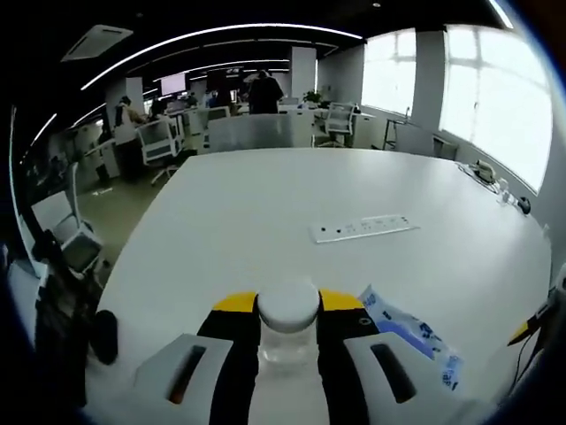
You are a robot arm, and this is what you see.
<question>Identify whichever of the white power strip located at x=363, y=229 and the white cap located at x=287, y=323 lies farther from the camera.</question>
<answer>white power strip</answer>
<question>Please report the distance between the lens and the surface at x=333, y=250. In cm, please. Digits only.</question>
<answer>34.2</answer>
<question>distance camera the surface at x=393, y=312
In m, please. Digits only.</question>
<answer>0.216</answer>
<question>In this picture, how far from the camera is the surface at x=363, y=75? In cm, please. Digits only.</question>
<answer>334.9</answer>
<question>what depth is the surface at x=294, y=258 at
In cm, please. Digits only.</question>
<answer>32.5</answer>
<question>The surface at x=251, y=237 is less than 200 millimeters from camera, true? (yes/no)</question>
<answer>No.</answer>
